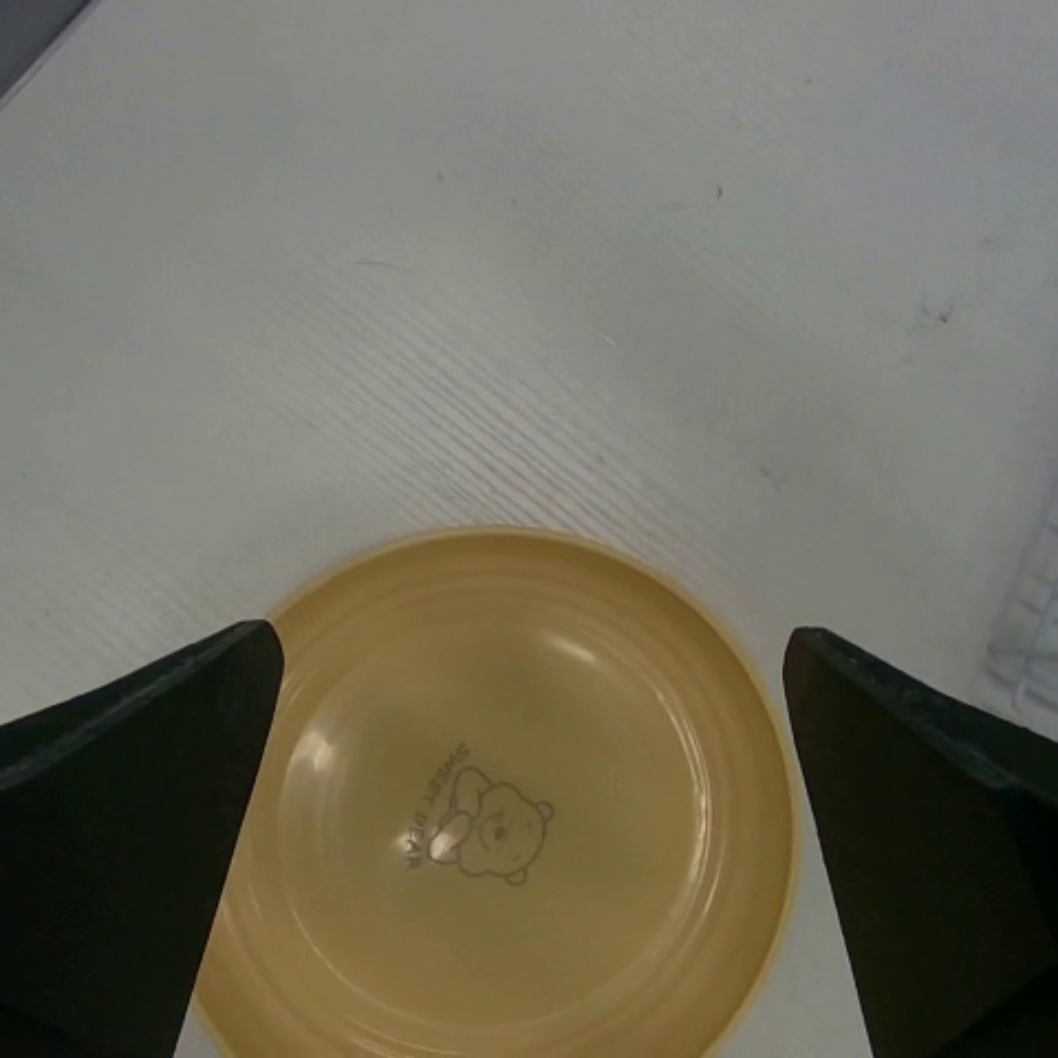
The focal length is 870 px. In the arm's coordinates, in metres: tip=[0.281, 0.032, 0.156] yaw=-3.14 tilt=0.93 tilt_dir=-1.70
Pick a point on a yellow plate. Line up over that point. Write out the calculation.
Yellow plate: at (521, 836)
Spot straight below the gripper: (474, 610)
Error right in the picture ~ 0.017 m
Error up in the picture ~ -0.076 m
Picture right, in the arm's axes = (cos(yaw), sin(yaw)) = (cos(-3.14), sin(-3.14)) = (-1.000, -0.002)
Picture up, in the arm's axes = (-sin(yaw), cos(yaw)) = (0.002, -1.000)
Move = error right * picture right + error up * picture up = 0.017 * (-1.000, -0.002) + (-0.076) * (0.002, -1.000) = (-0.017, 0.076) m
New position = tip + move = (0.281, 0.032) + (-0.017, 0.076) = (0.264, 0.108) m
Length of the move = sqrt((-0.017)**2 + 0.076**2) = 0.078 m
Lined up before moving (within 0.02 m)? 0.078 >= 0.02, so no
